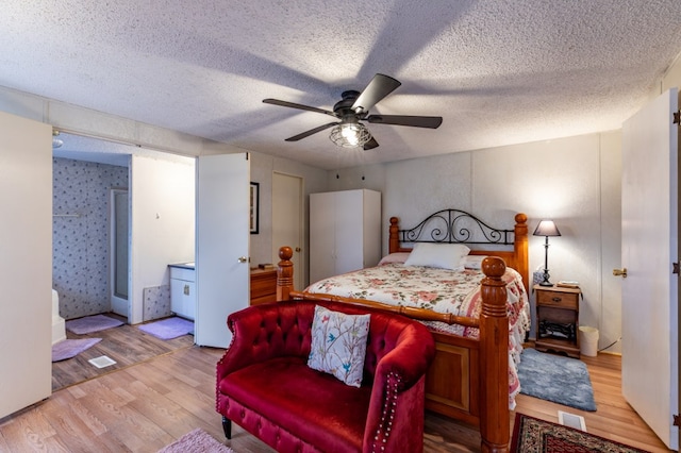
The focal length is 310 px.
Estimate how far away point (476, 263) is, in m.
3.65
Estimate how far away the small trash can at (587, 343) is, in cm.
324.4
